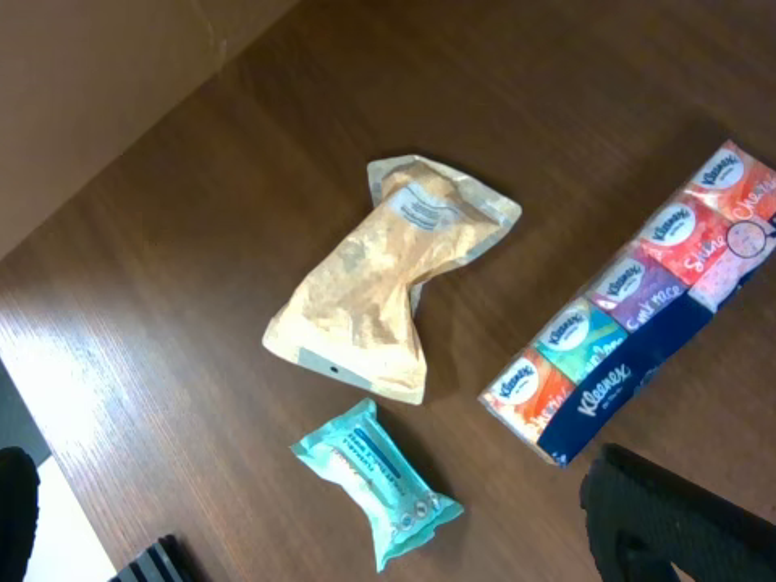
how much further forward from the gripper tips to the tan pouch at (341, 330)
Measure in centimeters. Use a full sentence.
Ignoring sideways offset, the tan pouch at (341, 330) is ahead of the fingertips along the gripper's pointing direction by 31.6 cm.
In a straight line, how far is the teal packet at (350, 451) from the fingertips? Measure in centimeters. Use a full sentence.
Measured at the fingertips, my distance to the teal packet at (350, 451) is 32.6 cm.
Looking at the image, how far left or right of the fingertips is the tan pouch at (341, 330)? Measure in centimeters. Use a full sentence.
The lateral move that lines the hand up with the tan pouch at (341, 330) is 0.9 cm to the right.
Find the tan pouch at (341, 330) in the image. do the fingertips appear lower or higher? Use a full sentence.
The fingertips are lower in the image.
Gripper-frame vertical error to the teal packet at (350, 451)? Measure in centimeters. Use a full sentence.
For the arm to point straight at the teal packet at (350, 451), its up/down shift in the gripper frame is 21.9 cm down.
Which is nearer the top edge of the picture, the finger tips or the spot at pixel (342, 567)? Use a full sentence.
The finger tips are nearer the top of the picture than the spot at pixel (342, 567).
